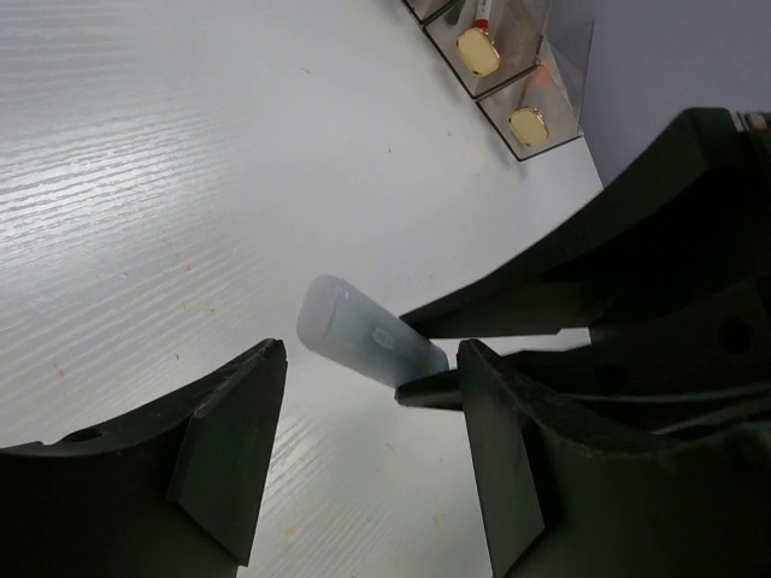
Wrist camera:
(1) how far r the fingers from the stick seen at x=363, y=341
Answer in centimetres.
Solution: 0.8 centimetres
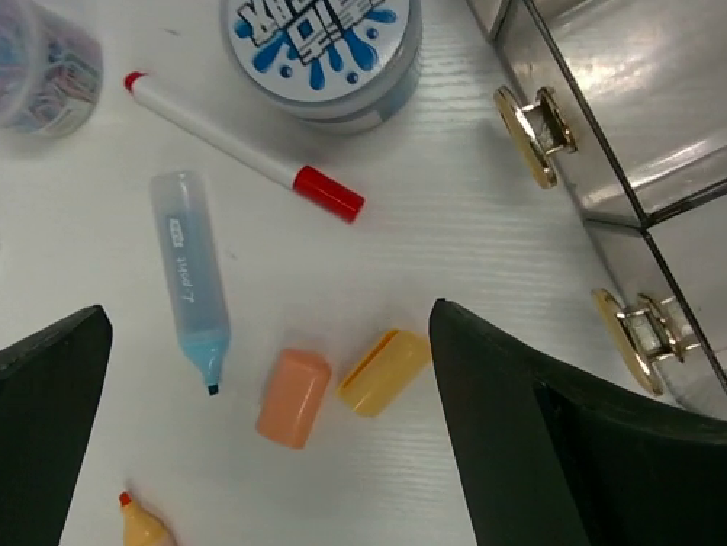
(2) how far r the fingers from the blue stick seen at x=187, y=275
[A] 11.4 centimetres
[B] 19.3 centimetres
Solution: A
